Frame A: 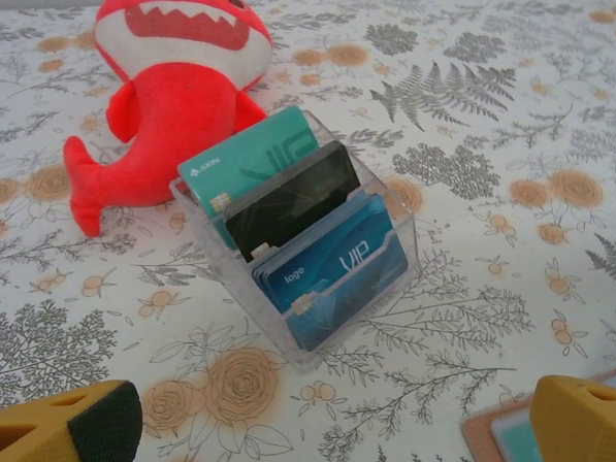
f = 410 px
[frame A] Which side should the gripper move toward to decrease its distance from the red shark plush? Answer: left
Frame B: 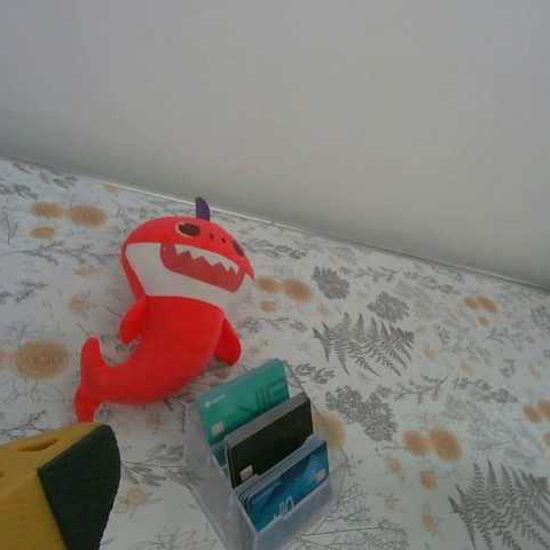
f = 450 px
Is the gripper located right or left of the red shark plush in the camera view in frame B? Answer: right
